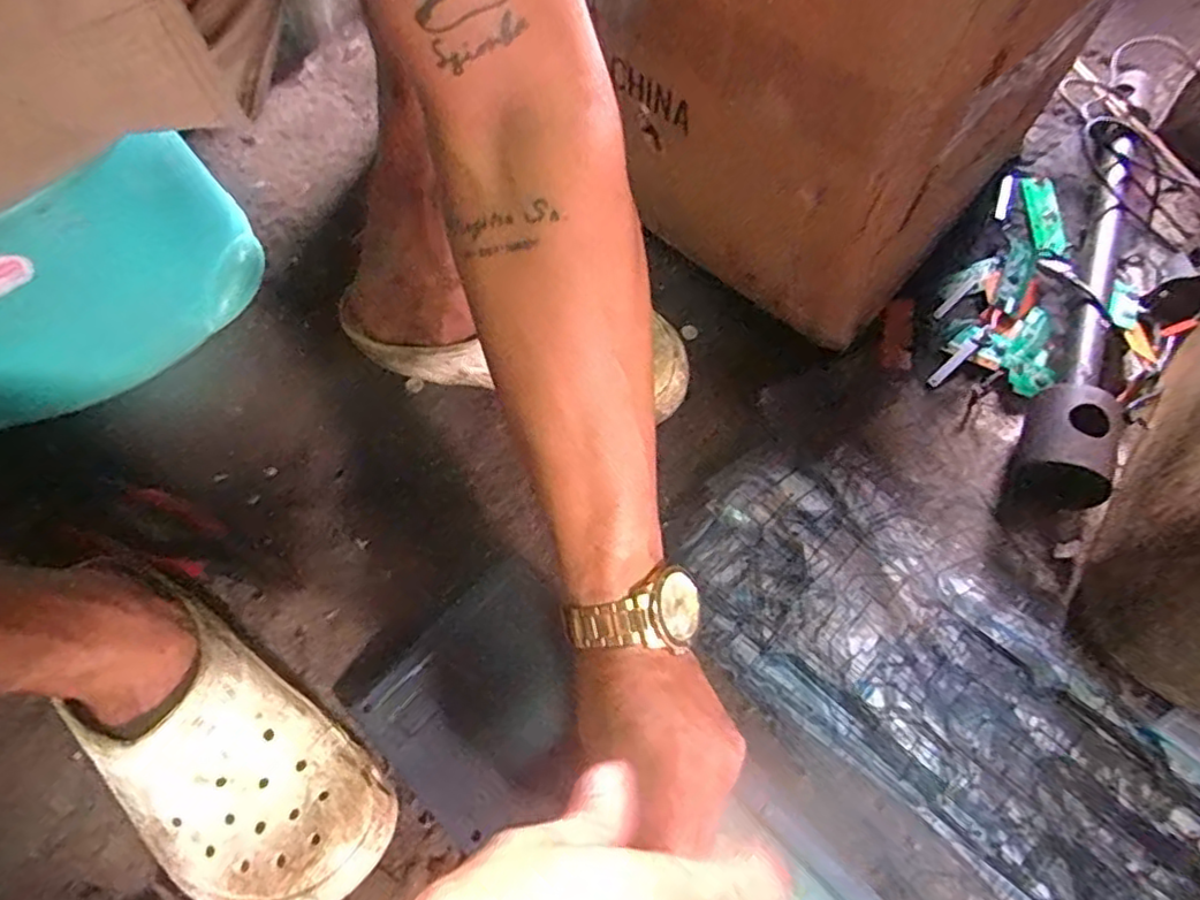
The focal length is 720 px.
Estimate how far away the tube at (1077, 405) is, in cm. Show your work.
Endpoints: (1133, 136), (1026, 515)
Physical size ~ 31.0 cm
Size in pixels = sqrt((1133 - 1026)**2 + (515 - 136)**2) = 394 px
Distance = focal length * physical size / size in pixels = 720 * 31.0 / 394 = 56.6 cm
